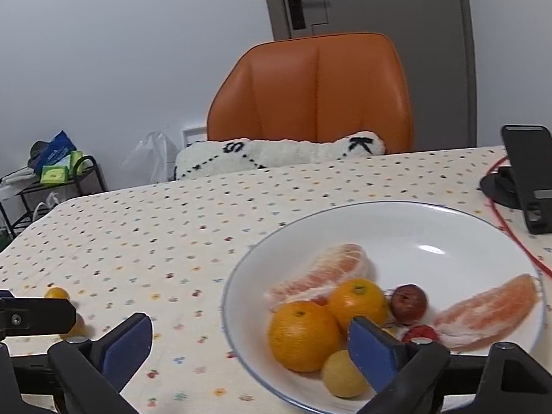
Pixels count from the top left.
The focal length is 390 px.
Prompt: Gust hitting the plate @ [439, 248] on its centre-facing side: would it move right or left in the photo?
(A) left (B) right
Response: (B) right

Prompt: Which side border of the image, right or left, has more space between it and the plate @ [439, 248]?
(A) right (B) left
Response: (B) left

